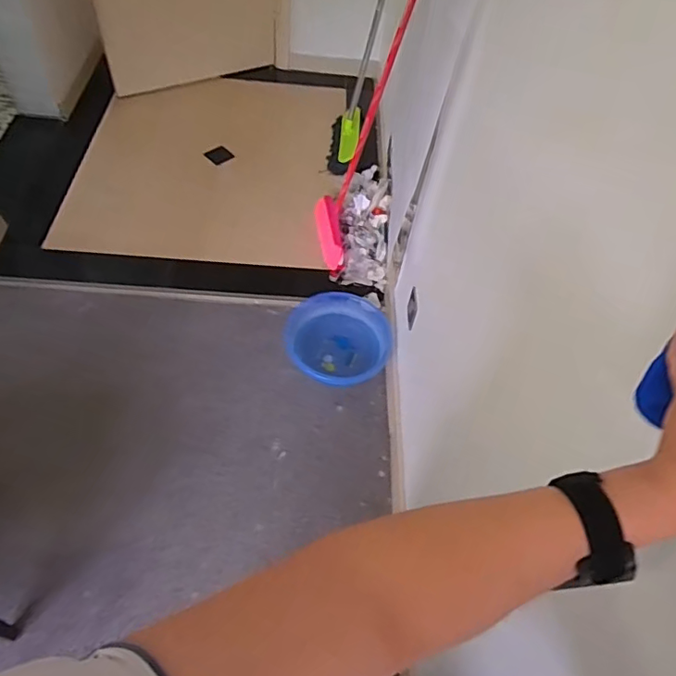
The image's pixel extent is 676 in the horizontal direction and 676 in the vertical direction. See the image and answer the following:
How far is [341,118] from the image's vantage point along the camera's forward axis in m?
2.38

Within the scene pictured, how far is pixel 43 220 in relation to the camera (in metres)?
2.00

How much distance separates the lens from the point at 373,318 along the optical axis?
1770 millimetres

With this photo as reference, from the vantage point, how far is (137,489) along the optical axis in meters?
1.43

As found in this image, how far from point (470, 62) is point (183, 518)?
123.7cm

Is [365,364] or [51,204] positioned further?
[51,204]

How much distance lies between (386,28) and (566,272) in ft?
5.56

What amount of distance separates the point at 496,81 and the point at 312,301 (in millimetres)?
859

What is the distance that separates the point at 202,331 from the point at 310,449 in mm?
535

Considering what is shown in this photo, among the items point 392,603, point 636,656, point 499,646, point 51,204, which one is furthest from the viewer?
point 51,204

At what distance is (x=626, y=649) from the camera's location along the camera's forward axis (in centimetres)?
46.5

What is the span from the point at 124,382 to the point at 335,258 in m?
0.79

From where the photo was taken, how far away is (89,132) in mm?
2359

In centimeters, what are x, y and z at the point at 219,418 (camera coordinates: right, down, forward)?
(-33.2, 22.5, 154.5)

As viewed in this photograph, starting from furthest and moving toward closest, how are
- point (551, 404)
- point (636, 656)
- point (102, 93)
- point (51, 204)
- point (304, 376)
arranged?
1. point (102, 93)
2. point (51, 204)
3. point (304, 376)
4. point (551, 404)
5. point (636, 656)

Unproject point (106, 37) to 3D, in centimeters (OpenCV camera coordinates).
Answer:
(-99.9, -130.0, 237.3)

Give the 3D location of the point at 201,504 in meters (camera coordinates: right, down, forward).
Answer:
(-0.355, 0.432, 1.426)

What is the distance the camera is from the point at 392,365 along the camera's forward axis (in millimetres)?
1613

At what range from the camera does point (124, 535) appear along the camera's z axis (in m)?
1.36

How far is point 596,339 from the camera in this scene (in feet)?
2.59

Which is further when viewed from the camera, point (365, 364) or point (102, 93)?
point (102, 93)

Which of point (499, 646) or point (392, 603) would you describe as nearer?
point (392, 603)

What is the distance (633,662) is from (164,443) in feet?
4.19
